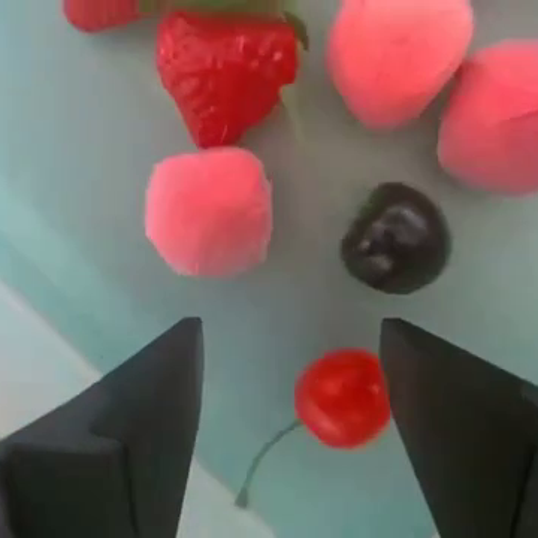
For the fingertips to be even with the teal tupperware near column 9, row 111, the arm must advance 5.1 cm.
The straight-line distance between the gripper tips and the thin stem near column 292, row 428 is 4.3 cm.
The red cherry near column 341, row 386 lies roughly 2.3 cm from the fingertips.
To center on the teal tupperware near column 9, row 111, the arm must translate left.
